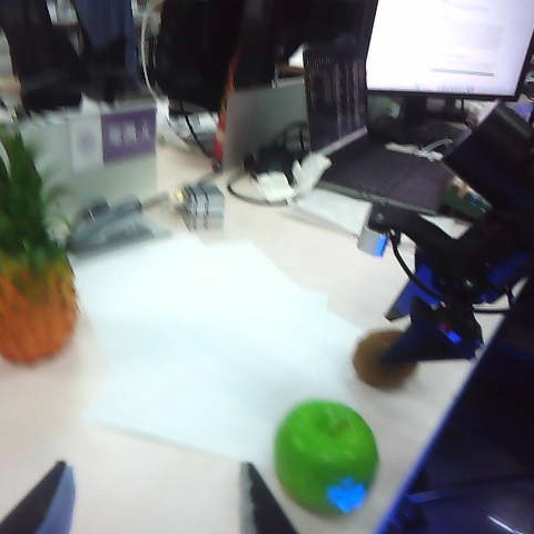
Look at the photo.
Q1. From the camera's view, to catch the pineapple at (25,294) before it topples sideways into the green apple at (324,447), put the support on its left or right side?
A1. right

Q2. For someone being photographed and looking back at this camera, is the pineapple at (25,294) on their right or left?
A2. right

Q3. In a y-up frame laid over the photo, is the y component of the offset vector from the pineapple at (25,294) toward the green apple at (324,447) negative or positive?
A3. negative

